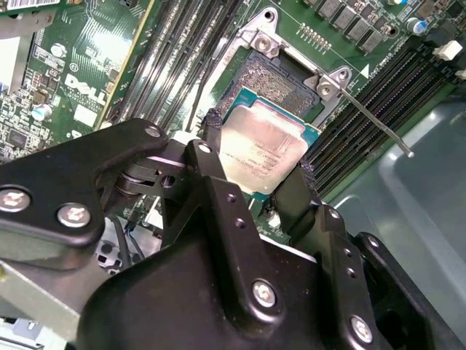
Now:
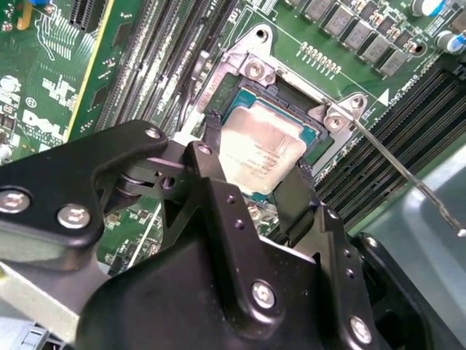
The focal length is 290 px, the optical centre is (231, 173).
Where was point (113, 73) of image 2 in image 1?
[148, 43]
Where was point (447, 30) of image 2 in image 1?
[414, 17]
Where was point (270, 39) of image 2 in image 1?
[276, 20]
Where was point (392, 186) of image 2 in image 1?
[370, 147]
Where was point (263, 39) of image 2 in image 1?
[270, 19]
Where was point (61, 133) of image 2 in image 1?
[96, 96]
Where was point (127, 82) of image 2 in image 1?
[158, 51]
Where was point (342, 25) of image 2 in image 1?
[333, 10]
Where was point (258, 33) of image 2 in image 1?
[266, 14]
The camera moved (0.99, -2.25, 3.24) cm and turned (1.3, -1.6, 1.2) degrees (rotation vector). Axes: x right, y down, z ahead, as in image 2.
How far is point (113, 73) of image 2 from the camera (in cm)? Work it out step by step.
Match in image 1: (148, 43)
Lens distortion: small
Without the rotation = (148, 43) rotated by (-1.3, 1.6, -1.2) degrees = (155, 53)
Shift in x = 155 - 113 = 42 px
Pixels from centre = 155 - 231 = -76 px
Depth = (focal length × move right - pixels from centre × move ahead) / shift = (290 × 0.99 - (-76) × 3.24) / 42 = (287.1 - (-246.24)) / 42 = 533.34 / 42 = 12.7 cm
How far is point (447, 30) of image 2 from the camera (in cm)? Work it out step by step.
Match in image 1: (414, 17)
Lens distortion: small
Without the rotation = (414, 17) rotated by (-1.3, 1.6, -1.2) degrees = (420, 19)
Shift in x = 420 - 447 = -27 px
Pixels from centre = 420 - 231 = 189 px
Depth = (focal length × move right - pixels from centre × move ahead) / shift = (290 × 0.99 - 189 × 3.24) / (-27) = (287.1 - 612.36) / (-27) = -325.26 / (-27) = 12.0 cm
